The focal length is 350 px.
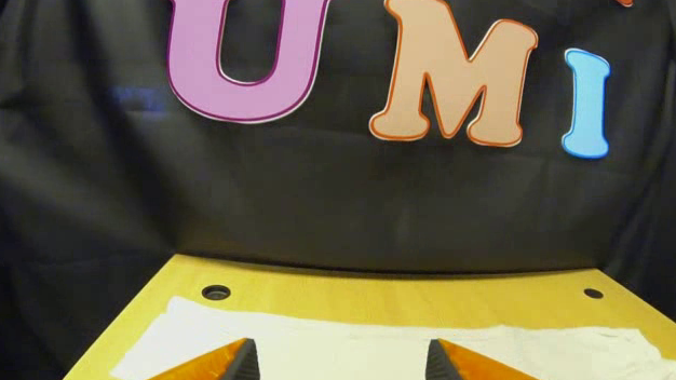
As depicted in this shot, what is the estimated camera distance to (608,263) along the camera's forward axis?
2.450 feet

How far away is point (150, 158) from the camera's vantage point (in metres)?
0.552

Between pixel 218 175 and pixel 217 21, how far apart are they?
302 millimetres

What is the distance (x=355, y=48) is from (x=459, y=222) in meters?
0.415

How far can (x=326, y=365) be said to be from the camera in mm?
407

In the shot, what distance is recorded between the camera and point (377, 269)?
26.55 inches

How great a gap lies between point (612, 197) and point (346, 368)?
778mm

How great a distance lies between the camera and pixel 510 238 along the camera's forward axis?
667 millimetres

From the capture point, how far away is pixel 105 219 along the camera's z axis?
0.560 meters

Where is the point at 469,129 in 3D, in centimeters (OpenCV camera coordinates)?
(23.3, -12.4, 57.6)

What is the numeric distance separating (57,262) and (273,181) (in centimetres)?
50.1

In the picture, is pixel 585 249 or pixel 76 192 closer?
pixel 76 192

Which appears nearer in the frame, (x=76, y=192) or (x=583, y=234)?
(x=76, y=192)

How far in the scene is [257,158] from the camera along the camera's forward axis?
57.1 cm

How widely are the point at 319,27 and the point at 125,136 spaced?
1.307 feet

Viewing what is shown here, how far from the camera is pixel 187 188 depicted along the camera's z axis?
0.580 meters

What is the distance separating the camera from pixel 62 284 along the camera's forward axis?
0.523 meters

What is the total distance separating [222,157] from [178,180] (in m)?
0.100

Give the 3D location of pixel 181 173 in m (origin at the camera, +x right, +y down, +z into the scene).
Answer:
(-0.277, -0.034, 0.567)

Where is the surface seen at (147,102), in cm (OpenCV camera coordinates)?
(-33.0, -17.3, 51.4)
